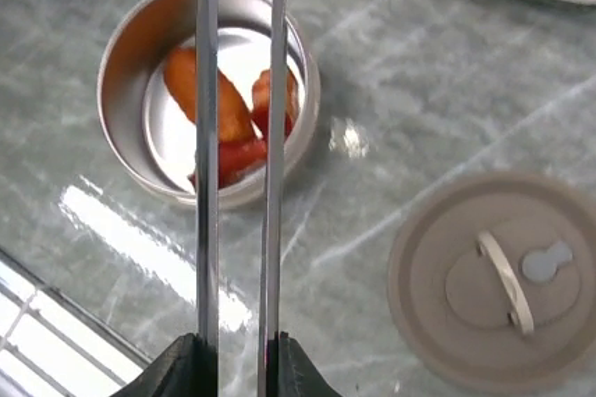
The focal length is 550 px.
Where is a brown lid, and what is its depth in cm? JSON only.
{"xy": [506, 275], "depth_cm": 25.0}
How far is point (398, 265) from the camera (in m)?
0.29
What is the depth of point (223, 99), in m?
0.30
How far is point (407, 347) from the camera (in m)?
0.31
